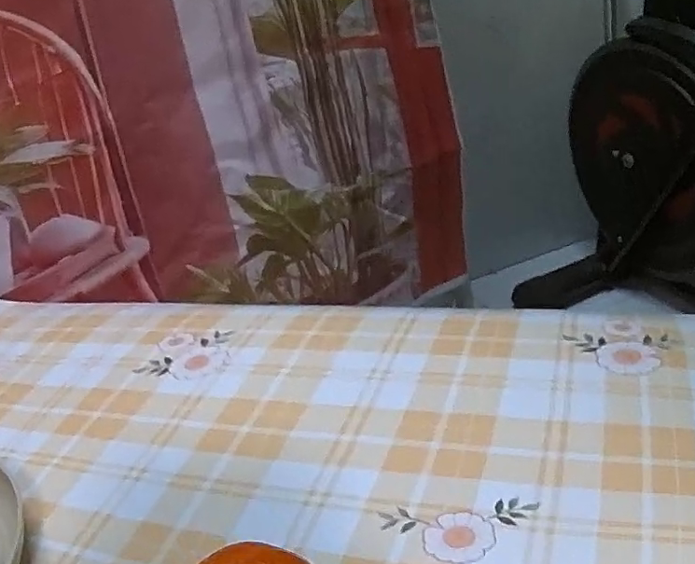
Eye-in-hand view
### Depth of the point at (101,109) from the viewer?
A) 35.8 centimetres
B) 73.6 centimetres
B

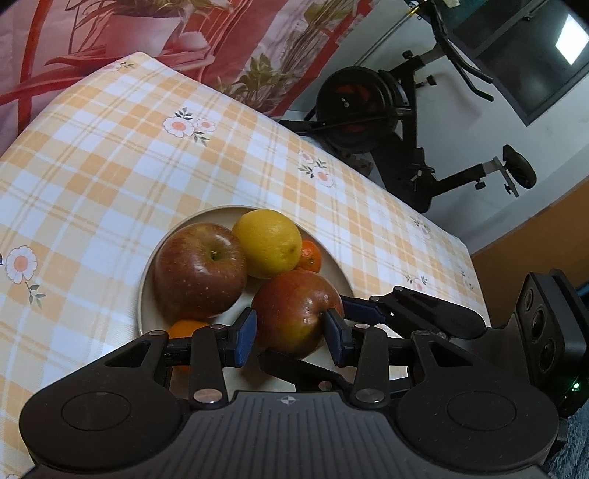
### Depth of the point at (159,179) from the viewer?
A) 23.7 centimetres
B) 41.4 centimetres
A

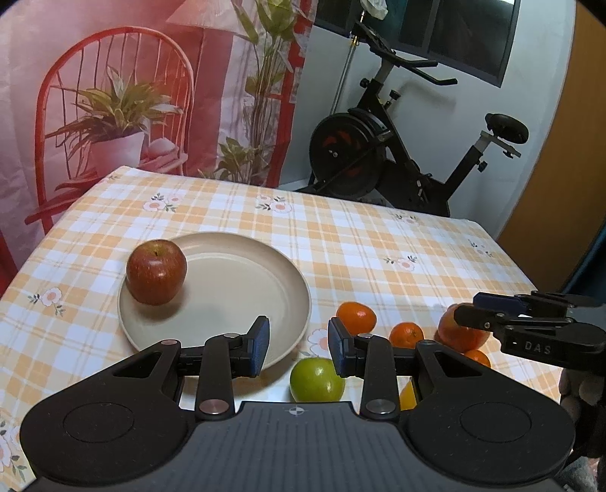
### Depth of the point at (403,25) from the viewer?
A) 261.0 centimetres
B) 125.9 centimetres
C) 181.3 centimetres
B

